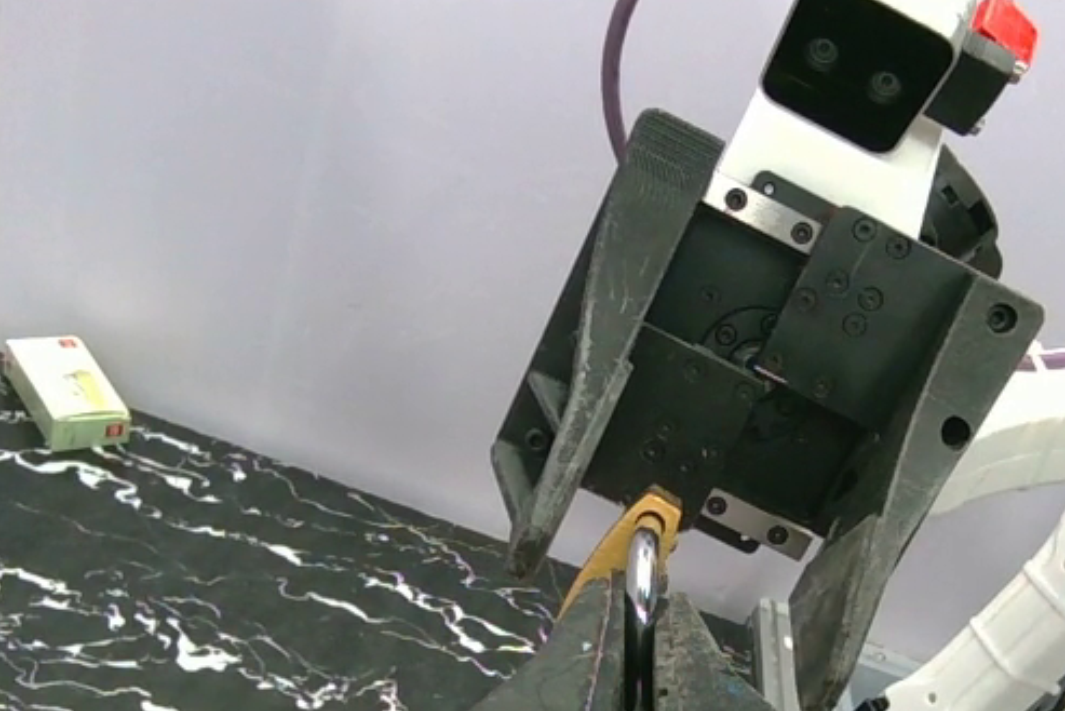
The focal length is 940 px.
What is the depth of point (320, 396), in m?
0.825
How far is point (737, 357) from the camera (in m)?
0.260
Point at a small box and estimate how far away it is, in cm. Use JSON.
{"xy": [68, 394], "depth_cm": 73.0}
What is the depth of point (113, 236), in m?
0.762
